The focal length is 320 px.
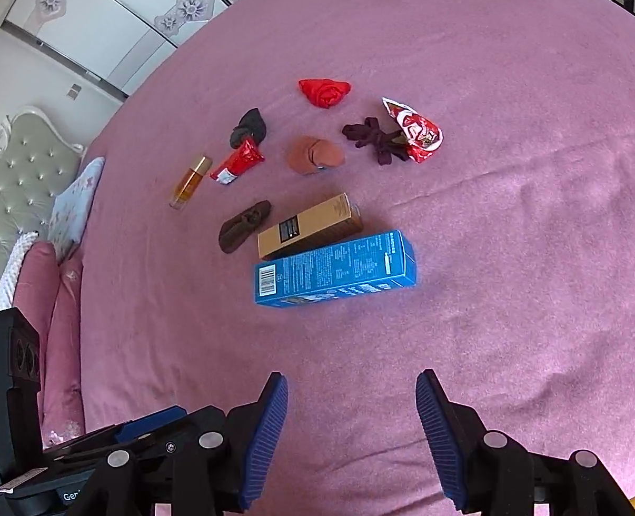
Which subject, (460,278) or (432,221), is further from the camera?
(432,221)

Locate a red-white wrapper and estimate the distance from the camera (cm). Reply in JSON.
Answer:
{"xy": [417, 132], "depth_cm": 32.0}

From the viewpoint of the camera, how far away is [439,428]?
7.9cm

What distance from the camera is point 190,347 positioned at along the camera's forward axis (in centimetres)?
47.5

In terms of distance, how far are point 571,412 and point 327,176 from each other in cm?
38.9

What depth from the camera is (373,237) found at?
302 mm

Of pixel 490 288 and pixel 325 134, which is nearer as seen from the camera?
pixel 490 288

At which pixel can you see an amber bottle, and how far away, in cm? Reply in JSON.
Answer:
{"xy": [189, 181], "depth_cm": 60.0}

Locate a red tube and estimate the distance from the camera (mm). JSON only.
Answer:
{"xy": [238, 161], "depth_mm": 503}

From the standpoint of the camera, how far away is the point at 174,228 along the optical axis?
0.614 m

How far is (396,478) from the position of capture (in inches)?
9.63

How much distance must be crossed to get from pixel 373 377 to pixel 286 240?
0.181 meters

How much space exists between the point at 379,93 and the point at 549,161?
260 mm

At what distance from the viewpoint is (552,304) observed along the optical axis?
0.752ft

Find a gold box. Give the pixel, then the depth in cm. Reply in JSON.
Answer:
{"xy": [309, 226], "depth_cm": 36.3}

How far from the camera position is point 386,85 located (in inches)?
16.83

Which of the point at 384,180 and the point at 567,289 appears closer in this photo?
the point at 567,289

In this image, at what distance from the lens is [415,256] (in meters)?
0.322

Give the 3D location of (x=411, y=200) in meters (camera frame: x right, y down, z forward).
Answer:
(0.102, -0.065, 0.344)

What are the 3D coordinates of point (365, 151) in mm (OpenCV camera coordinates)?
(60, -140, 404)

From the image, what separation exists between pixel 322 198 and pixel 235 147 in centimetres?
22.2

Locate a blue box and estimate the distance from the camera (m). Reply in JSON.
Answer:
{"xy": [335, 267], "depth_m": 0.316}
